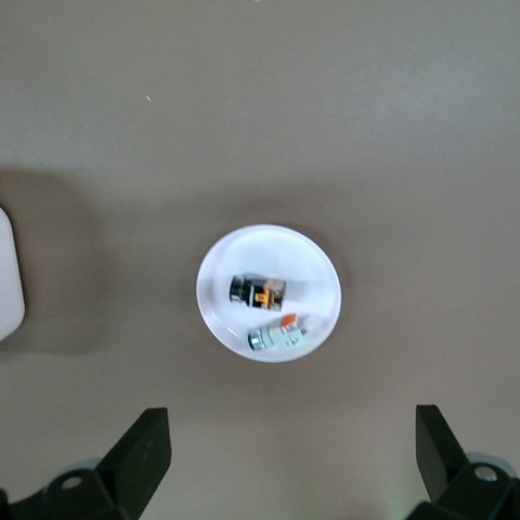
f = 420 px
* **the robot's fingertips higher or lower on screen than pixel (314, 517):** Higher
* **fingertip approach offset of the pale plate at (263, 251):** 37.5 cm
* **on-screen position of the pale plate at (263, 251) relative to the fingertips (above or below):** Above
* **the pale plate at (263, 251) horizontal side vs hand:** Left
